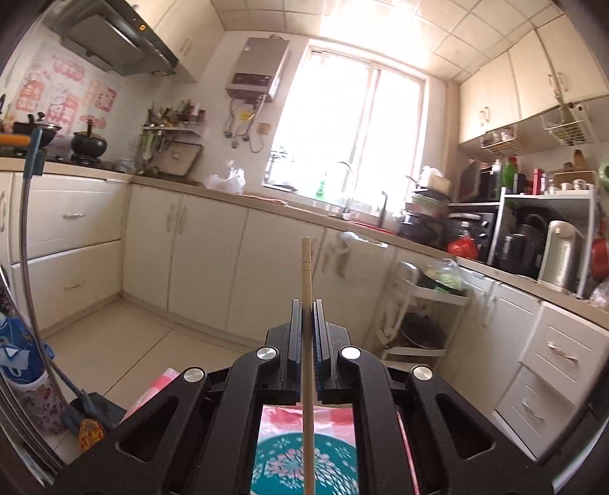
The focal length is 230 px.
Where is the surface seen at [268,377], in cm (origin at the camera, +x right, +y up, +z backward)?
(-1.2, -4.5, -7.2)

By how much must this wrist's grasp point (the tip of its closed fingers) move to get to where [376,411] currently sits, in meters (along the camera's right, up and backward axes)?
(0.020, -0.009, 0.081)

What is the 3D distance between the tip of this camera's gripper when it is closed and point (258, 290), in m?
1.04

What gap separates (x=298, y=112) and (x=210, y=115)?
67.5 cm

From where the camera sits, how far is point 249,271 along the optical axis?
112.1 cm

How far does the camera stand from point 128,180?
1014 millimetres

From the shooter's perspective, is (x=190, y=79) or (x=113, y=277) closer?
(x=113, y=277)

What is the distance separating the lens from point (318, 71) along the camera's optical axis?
5.068 feet

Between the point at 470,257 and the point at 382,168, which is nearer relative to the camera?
the point at 470,257

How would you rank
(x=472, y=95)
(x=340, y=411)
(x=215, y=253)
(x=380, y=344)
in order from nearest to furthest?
1. (x=340, y=411)
2. (x=380, y=344)
3. (x=215, y=253)
4. (x=472, y=95)

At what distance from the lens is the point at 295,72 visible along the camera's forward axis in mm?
1472

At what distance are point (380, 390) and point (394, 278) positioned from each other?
1.08 meters

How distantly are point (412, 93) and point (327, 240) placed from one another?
5.410ft

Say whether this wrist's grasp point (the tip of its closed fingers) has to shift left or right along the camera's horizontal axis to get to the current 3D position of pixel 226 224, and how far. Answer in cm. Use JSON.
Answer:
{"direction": "left", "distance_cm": 36.8}

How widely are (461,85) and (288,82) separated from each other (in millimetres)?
1557

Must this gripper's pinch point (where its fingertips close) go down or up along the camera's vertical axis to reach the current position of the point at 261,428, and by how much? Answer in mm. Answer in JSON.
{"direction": "down", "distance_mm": 274}

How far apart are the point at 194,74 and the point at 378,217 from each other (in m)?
1.85

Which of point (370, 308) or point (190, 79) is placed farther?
point (190, 79)

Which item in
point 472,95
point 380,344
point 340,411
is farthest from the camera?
point 472,95

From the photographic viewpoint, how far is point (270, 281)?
1.13m

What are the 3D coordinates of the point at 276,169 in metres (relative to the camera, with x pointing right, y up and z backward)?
(-0.196, 0.571, -1.646)

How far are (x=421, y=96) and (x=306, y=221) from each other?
1.68m

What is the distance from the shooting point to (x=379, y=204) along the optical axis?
163.6 centimetres

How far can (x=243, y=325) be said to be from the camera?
1171 mm

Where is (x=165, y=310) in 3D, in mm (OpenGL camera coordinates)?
(-800, -362, -1162)

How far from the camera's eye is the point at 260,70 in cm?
130.3

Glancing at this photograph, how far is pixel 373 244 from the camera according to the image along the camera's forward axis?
0.95 meters
